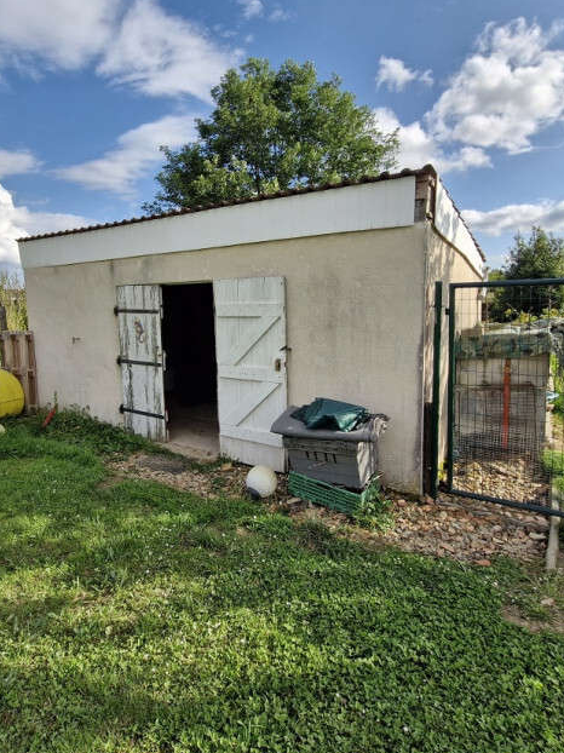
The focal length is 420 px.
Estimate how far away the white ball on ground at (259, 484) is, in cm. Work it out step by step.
Opposite edges: (261, 465), (261, 499)
Actual span ≈ 32.7 cm
Span in the image = 499 − 465 = 34 px
Distance = focal length × actual span ÷ span in the image = 420 × 32.7 ÷ 34 = 403.9 cm
